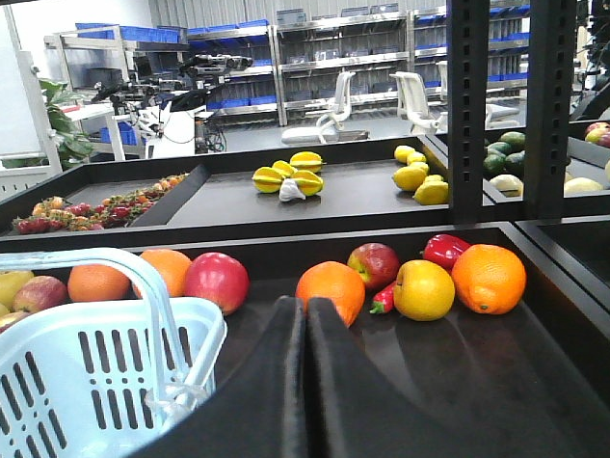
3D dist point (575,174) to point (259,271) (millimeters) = 892
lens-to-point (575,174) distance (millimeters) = 1224
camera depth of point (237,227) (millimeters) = 903
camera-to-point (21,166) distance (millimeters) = 1540
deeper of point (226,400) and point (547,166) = point (547,166)
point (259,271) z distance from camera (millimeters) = 817
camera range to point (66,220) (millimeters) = 1195
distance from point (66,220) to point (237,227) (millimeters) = 548
